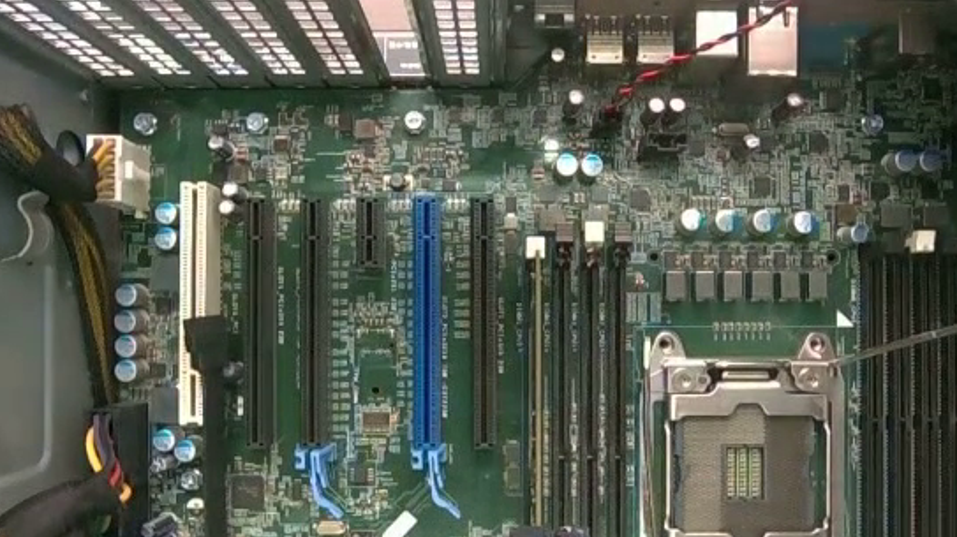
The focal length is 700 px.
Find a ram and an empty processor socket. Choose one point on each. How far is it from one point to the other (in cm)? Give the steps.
Ram: pixel (536, 388), depth: about 25.6 cm
Empty processor socket: pixel (749, 470), depth: about 25.6 cm
Gap in the image plane: about 8.5 cm
Depth gap = 25.6 - 25.6 = 0.0 cm
Straight-line distance = sqrt(gap in the image plane^2 + depth gap^2) = sqrt(8.5^2 + 0.0^2) = 8.5 cm
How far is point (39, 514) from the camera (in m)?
0.19
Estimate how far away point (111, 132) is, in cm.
26.0
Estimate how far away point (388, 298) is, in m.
0.26
